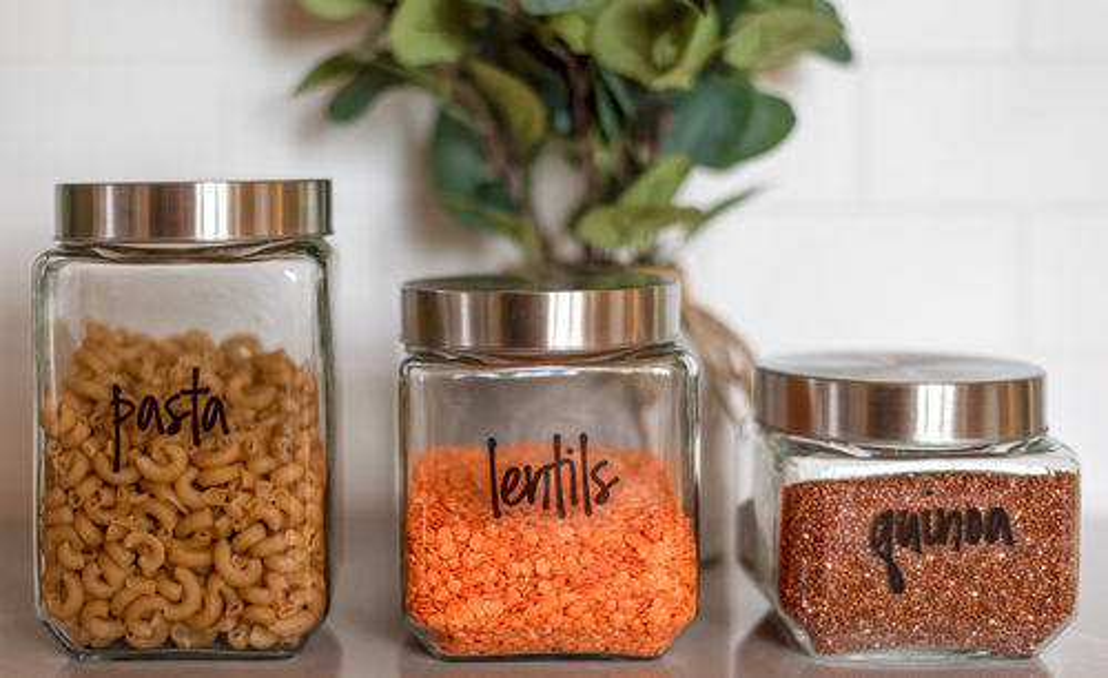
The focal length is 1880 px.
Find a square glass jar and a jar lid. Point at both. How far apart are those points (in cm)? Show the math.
Square glass jar: pixel (185, 422), depth: about 71.0 cm
Jar lid: pixel (903, 399), depth: about 71.0 cm
Gap in the image plane: about 27.2 cm
Depth gap = 71.0 - 71.0 = 0.0 cm
Straight-line distance = sqrt(gap in the image plane^2 + depth gap^2) = sqrt(27.2^2 + 0.0^2) = 27.2 cm
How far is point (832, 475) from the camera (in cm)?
71.4
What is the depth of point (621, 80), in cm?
84.7
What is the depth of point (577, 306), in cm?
70.4
